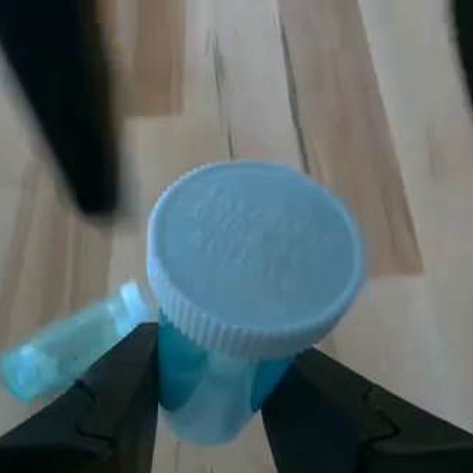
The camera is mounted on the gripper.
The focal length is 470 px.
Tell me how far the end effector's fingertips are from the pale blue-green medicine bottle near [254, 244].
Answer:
2.0 in
